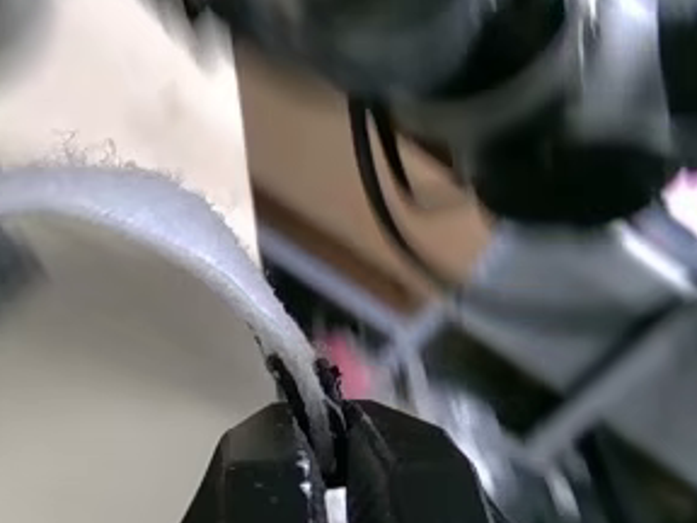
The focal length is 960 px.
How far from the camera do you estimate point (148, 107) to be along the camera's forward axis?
0.367 metres

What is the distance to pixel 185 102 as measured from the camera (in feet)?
1.303

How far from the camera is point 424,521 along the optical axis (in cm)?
7.1

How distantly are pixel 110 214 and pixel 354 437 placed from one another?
31 mm

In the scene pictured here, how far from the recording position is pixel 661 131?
287 mm

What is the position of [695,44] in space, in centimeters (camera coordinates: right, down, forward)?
(9.5, -5.9, 28.4)

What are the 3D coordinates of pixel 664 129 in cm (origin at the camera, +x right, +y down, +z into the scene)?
(8.9, -3.7, 28.7)

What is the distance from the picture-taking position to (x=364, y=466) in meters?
0.084

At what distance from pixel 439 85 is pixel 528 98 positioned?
1.13 inches

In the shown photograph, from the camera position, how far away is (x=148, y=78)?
1.272ft

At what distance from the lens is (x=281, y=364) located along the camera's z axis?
0.298 feet

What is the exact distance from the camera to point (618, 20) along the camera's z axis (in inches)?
11.00

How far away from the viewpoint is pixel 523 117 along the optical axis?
0.273m

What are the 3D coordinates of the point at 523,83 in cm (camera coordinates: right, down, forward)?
(4.5, -4.6, 26.5)
